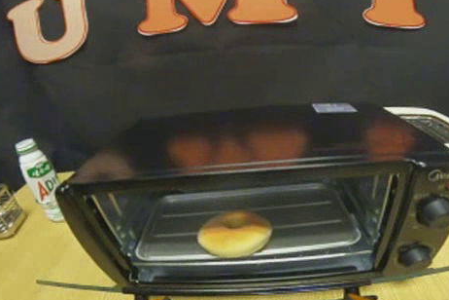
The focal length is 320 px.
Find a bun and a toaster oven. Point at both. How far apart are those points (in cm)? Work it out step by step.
Bun: pixel (235, 234), depth ≈ 31.7 cm
Toaster oven: pixel (356, 175), depth ≈ 25.3 cm
Offset across the image ≈ 12.1 cm
Depth offset = 31.7 - 25.3 = 6.4 cm
Straight-line distance = sqrt(offset across the image^2 + depth offset^2) = sqrt(12.1^2 + 6.4^2) = 13.7 cm
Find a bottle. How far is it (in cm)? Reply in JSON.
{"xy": [32, 161], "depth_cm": 47.0}
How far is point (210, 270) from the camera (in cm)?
33.3
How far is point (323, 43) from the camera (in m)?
0.672
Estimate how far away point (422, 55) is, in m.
0.666
